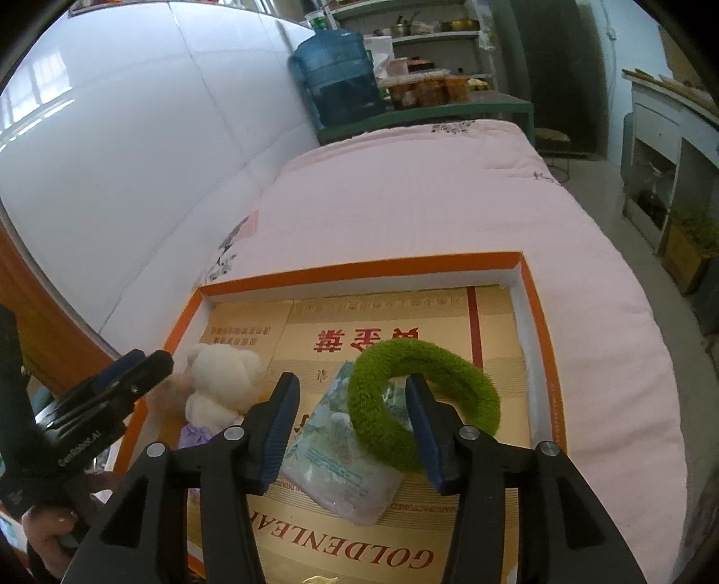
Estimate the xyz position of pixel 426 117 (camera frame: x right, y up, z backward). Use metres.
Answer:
(0.245, 0.649, -0.766)

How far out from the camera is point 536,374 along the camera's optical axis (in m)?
0.128

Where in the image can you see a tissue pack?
[342,454]

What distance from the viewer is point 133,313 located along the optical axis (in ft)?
0.906

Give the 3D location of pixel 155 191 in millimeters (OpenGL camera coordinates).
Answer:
(-294, 171, -305)

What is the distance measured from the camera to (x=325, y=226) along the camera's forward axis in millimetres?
327

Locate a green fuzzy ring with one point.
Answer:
(368, 404)

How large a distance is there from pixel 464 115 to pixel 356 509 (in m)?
1.082

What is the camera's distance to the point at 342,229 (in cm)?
30.8

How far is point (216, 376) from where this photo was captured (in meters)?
0.150

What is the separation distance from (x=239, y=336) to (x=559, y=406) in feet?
0.789

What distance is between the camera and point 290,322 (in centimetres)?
22.5

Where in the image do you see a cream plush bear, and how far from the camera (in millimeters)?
[225,382], 148 millimeters

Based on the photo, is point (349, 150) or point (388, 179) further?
point (349, 150)

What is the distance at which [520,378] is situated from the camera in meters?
0.137

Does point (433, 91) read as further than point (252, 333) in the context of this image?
Yes

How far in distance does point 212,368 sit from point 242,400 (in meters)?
0.028

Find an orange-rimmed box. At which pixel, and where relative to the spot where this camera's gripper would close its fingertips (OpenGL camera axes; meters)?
(360,272), offset (0.003, 0.062, -0.075)

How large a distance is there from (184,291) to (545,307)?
442 mm

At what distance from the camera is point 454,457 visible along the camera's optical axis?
6.8 centimetres

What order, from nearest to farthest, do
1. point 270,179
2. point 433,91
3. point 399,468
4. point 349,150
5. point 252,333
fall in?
point 399,468 → point 252,333 → point 349,150 → point 270,179 → point 433,91
